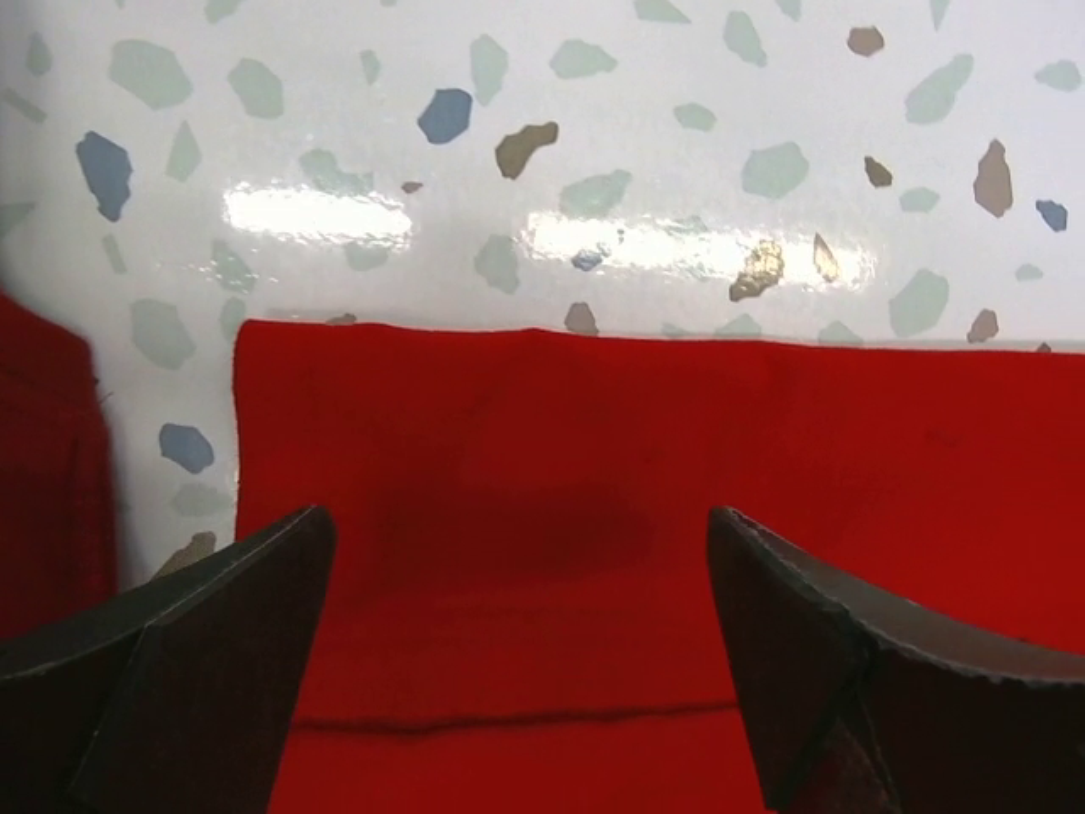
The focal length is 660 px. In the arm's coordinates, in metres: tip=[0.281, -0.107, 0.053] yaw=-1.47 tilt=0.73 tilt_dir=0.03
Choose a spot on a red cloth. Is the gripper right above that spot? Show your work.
Red cloth: at (521, 482)
Where the gripper would land: (513, 483)
Offset right in the image: about 0.002 m
Offset up in the image: about 0.001 m
Image right, in the arm's axes = (cos(yaw), sin(yaw)) = (cos(-1.47), sin(-1.47)) = (0.101, -0.995)
Image up, in the arm's axes = (-sin(yaw), cos(yaw)) = (0.995, 0.101)
Move = offset right * image right + offset up * image up = 0.002 * (0.101, -0.995) + 0.001 * (0.995, 0.101) = (0.001, -0.002) m
Target = tip + move = (0.281, -0.107) + (0.001, -0.002) = (0.282, -0.109) m
Length of the move = sqrt(0.001^2 + (-0.002)^2) = 0.002 m
Lined up (within 0.02 m)? 0.002 < 0.02, so yes
